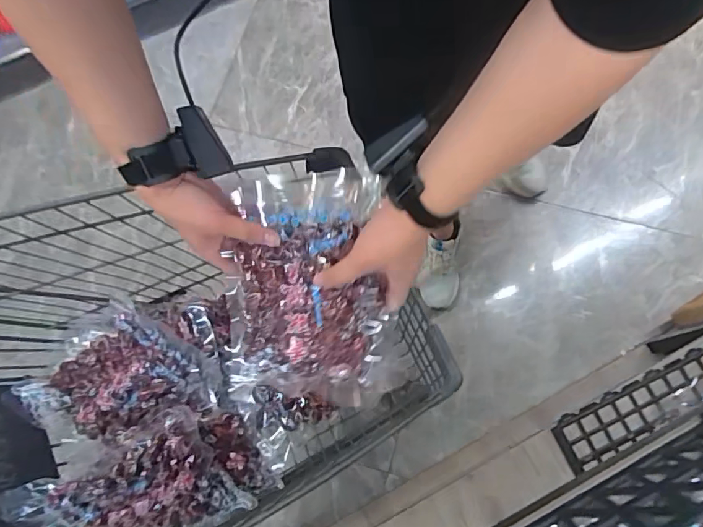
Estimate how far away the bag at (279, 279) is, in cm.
50.9
